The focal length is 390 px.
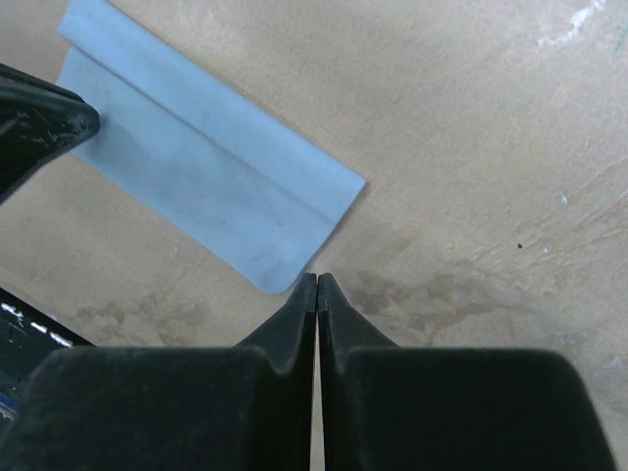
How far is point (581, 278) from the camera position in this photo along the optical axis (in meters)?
0.145

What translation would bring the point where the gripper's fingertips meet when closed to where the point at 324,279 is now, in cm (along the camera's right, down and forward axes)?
(0.2, -0.2, -1.4)

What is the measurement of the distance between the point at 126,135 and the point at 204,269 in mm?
69

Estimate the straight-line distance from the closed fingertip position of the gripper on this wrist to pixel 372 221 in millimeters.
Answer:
33

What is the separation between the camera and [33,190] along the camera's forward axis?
0.189 meters

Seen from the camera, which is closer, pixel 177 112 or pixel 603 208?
pixel 603 208

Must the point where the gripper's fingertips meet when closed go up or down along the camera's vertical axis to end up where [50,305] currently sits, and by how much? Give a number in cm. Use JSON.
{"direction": "down", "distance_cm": 1.9}

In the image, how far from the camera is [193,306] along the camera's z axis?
0.186 m

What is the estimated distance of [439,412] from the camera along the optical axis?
0.102ft

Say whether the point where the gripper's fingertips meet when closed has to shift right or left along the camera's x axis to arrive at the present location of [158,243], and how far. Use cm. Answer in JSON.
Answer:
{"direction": "left", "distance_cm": 7.5}

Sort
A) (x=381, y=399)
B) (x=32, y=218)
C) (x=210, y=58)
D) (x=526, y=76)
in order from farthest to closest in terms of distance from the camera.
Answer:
(x=32, y=218) → (x=210, y=58) → (x=526, y=76) → (x=381, y=399)

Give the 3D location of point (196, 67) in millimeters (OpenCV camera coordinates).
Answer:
(-50, -70, 154)

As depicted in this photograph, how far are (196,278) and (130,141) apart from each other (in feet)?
0.223

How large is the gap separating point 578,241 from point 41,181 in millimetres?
238

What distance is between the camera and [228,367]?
3.4 cm

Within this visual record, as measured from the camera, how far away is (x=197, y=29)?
0.495 ft

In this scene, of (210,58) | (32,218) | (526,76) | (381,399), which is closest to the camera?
(381,399)

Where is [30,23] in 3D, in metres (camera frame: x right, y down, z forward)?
(-0.125, -0.094, 0.165)

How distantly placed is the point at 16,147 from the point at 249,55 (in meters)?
0.090

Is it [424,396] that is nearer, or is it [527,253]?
[424,396]

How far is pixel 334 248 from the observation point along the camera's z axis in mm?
163

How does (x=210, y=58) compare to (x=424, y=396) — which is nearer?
(x=424, y=396)

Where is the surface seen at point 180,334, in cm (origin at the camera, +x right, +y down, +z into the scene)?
(-7.0, 4.7, 19.2)

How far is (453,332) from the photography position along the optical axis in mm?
162

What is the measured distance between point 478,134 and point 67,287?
21.0cm

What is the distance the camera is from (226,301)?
0.182 metres
